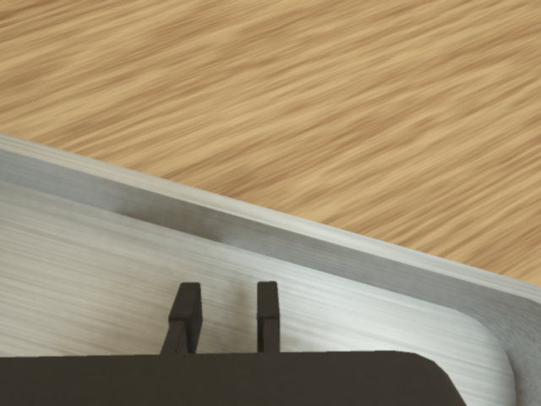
1. Let me know the depth of the surface at 504,139. (in centimetres) A rough figure will do. Tell me briefly.
Maybe 20 cm.
2. Which is further off, the surface at 348,261 or the surface at 158,142? Answer in a sentence.
That would be the surface at 158,142.
3. The surface at 290,116 or the surface at 383,355: which one is nearer the camera? Answer in a sentence.
The surface at 383,355 sits closer.
4. If you stretched a string from the surface at 348,261 straight to the surface at 504,139, how long would it be? (in centimetres) A rough figure will do. Tell me briefly.
Around 12 cm.
